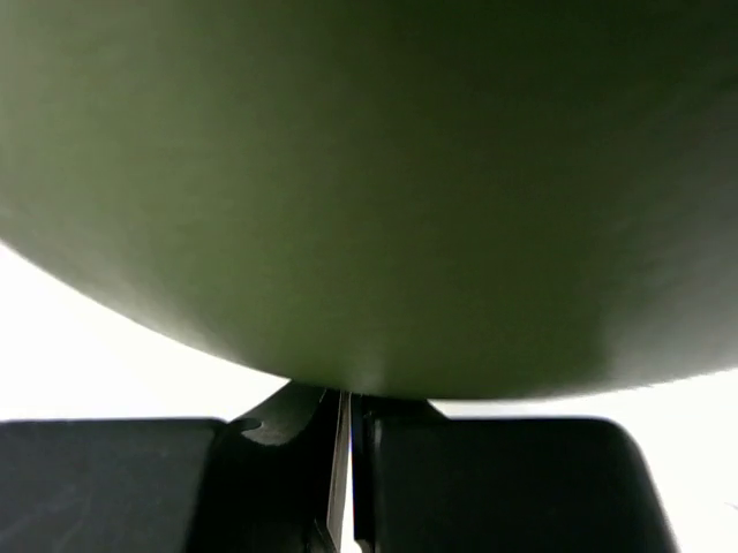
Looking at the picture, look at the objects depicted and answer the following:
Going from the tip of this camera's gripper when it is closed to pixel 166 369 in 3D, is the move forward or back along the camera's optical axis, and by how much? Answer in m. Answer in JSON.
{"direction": "forward", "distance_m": 0.106}

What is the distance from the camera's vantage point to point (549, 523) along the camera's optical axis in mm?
29

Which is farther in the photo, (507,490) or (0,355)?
(0,355)

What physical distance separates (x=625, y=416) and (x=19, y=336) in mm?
346

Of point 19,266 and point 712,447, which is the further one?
point 19,266

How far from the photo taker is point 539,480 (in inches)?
1.17

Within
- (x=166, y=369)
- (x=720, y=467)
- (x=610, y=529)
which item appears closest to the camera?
(x=610, y=529)

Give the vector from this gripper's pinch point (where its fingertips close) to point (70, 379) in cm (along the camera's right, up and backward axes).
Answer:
(-17.5, -4.1, -12.1)

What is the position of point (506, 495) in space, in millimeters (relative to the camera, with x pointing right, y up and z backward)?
(9, -14, -30)

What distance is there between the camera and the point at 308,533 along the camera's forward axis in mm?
63

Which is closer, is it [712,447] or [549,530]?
[549,530]

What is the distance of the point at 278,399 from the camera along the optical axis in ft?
0.292

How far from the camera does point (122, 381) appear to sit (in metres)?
0.261

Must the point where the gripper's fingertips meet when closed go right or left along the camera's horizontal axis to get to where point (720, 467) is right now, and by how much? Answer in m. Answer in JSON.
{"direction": "right", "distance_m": 0.147}

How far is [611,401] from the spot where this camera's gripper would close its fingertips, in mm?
125

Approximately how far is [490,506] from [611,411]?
0.649 ft

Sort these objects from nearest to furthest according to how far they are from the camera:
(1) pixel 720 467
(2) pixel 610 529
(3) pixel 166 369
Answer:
1. (2) pixel 610 529
2. (1) pixel 720 467
3. (3) pixel 166 369

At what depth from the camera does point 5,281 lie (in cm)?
29.7

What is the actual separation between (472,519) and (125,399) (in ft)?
0.913

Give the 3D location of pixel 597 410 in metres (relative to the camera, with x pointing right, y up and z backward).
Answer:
(0.099, -0.057, -0.198)

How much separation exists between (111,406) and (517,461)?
28.6 cm

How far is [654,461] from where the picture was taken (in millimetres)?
189

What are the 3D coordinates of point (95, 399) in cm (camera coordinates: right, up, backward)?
(-16.1, -7.0, -26.4)

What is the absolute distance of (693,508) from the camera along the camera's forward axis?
7.21 inches

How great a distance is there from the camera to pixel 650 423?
192 mm

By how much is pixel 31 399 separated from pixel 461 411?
257mm
